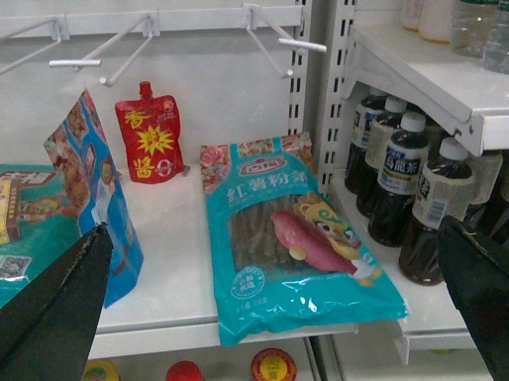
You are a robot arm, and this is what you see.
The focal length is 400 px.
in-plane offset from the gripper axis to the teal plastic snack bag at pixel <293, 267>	0.06 meters right, 0.27 meters down.
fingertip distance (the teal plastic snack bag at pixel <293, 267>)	0.37 meters.
